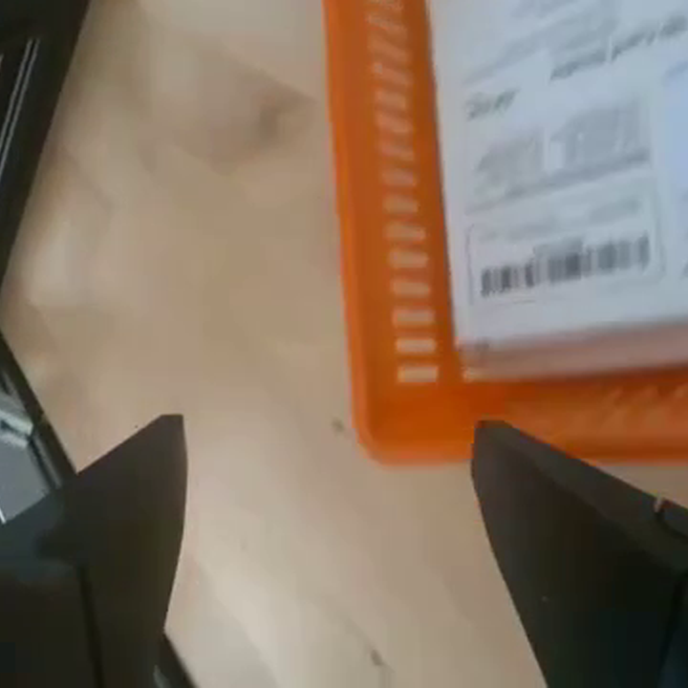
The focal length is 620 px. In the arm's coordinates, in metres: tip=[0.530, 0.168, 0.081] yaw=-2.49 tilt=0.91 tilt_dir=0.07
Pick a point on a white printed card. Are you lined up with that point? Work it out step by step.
White printed card: at (654, 155)
Where the gripper would land if lowered vertically: (443, 439)
Offset right in the image ≈ 0.037 m
Offset up in the image ≈ 0.056 m
Image right, in the arm's axes = (cos(yaw), sin(yaw)) = (cos(-2.49), sin(-2.49)) = (-0.795, -0.606)
Image up, in the arm's axes = (-sin(yaw), cos(yaw)) = (0.606, -0.795)
Move = offset right · image right + offset up · image up = 0.037 · (-0.795, -0.606) + 0.056 · (0.606, -0.795) = (0.005, -0.067) m
New position = tip + move = (0.530, 0.168) + (0.005, -0.067) = (0.535, 0.101) m
Length of the move = √(0.005² + (-0.067)²) = 0.067 m
Lined up (within 0.02 m)? 0.067 ≥ 0.02, so no
